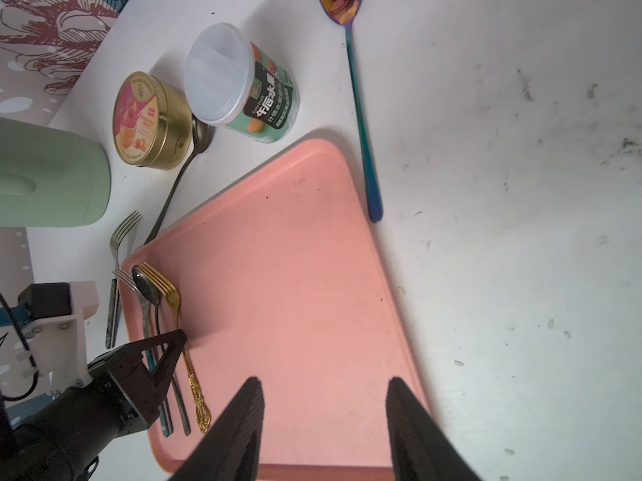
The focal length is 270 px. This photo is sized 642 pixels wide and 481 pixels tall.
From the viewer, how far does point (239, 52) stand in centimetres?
19.2

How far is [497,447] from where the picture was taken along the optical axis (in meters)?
0.18

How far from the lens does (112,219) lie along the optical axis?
0.42 metres

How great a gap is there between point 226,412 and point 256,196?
0.22 metres

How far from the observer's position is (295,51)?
0.25 meters

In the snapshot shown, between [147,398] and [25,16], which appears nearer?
[147,398]

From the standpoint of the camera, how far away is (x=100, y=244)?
1.461 ft

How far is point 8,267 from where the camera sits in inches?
23.91

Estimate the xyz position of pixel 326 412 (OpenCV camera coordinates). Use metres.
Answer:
(0.005, 0.145, 0.246)

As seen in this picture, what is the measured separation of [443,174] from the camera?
7.63 inches

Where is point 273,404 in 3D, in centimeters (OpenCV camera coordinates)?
(-4.8, 15.5, 27.5)

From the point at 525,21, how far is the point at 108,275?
56.7 cm

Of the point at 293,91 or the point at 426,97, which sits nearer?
the point at 426,97

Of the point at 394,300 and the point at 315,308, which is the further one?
the point at 315,308

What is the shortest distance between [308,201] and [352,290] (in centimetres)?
8.5

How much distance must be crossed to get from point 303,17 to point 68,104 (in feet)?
1.65

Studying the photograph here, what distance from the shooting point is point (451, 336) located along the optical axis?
0.639 ft

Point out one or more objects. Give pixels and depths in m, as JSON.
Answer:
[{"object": "gold round tin", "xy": [141, 120], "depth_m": 0.309}, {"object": "iridescent spoon", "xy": [360, 124], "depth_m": 0.219}, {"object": "lidded cup", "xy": [245, 83], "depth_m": 0.194}, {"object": "dark spoon", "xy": [179, 178], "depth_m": 0.334}]
